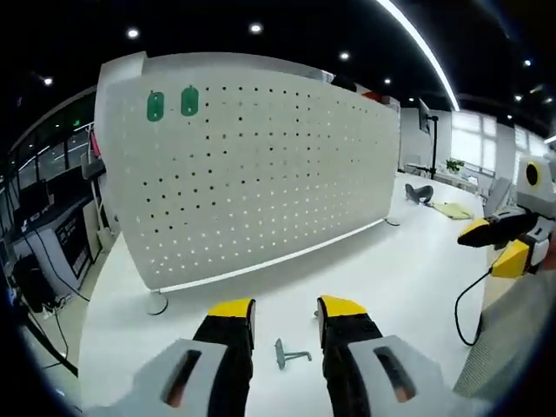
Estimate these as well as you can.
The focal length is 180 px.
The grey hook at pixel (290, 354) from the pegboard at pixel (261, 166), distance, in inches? 11.3 in
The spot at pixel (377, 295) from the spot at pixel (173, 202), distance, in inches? 14.7 in
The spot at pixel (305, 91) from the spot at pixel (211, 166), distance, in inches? 8.5 in
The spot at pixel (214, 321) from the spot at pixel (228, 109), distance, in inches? 10.6 in
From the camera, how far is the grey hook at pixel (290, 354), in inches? 7.3 in
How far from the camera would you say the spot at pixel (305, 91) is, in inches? 11.1 in
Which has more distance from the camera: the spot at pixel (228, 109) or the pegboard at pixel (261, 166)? The pegboard at pixel (261, 166)
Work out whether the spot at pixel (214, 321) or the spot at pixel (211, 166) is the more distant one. The spot at pixel (211, 166)
